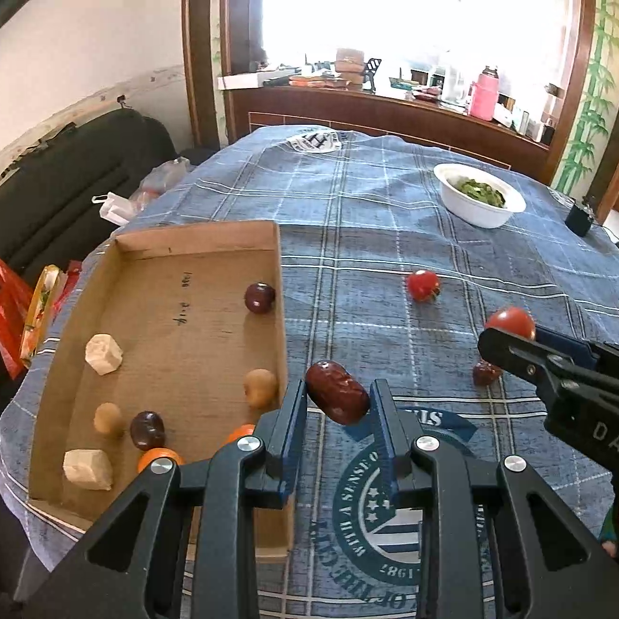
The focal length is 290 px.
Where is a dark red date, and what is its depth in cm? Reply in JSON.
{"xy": [337, 393], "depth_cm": 11.6}
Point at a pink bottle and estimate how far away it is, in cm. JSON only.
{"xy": [483, 95], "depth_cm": 59.2}
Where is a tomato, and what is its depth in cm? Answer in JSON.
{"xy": [511, 322], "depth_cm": 13.9}
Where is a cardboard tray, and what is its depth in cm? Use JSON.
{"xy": [185, 334], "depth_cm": 23.6}
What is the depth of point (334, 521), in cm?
15.7
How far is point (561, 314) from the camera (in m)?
0.289
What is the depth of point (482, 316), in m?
0.277
